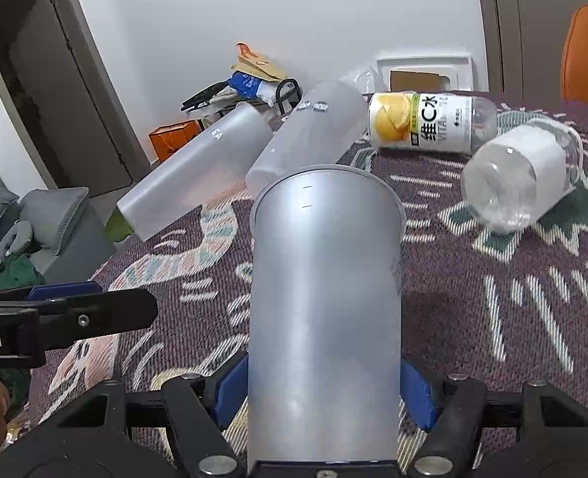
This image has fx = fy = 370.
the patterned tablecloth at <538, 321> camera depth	18 cm
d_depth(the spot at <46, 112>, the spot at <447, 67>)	103 cm
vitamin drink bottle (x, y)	<430, 121>
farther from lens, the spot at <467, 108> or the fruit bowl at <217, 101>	no fruit bowl visible
